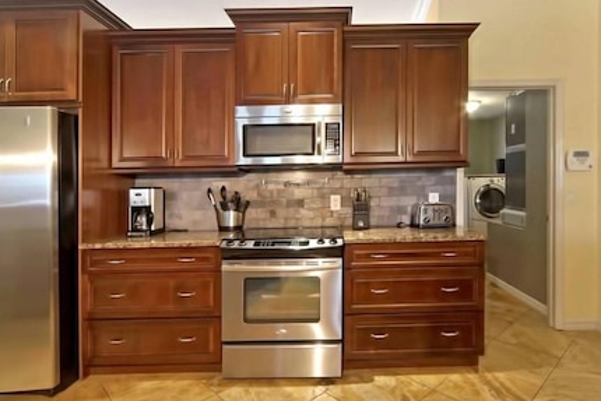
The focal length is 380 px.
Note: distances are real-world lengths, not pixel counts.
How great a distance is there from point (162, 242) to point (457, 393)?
2100 mm

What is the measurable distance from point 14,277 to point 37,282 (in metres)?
0.13

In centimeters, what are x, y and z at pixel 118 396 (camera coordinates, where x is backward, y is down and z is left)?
(-251, 119, 110)

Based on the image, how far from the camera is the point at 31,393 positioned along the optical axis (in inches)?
102

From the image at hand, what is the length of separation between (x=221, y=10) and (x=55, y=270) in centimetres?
264

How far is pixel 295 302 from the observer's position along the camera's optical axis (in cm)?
258

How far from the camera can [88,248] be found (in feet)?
8.80

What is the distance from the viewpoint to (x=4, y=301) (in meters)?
2.52

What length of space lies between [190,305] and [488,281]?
385 cm

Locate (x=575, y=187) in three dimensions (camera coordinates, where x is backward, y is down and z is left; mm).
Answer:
(-2988, -106, -2301)

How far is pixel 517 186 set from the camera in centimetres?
410

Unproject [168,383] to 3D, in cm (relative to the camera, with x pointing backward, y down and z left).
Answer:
(-262, 118, 84)

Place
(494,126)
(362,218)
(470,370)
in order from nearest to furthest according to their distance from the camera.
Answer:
(470,370) → (362,218) → (494,126)

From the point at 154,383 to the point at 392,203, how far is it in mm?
2128

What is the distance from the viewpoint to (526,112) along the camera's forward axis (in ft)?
12.5

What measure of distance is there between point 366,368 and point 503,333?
1362 mm

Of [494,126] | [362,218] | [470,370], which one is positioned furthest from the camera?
[494,126]

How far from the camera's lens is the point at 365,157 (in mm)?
2811

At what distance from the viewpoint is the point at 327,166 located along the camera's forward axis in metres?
3.03

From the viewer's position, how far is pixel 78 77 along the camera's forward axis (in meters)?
2.67

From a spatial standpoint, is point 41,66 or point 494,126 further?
point 494,126

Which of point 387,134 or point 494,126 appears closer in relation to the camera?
point 387,134
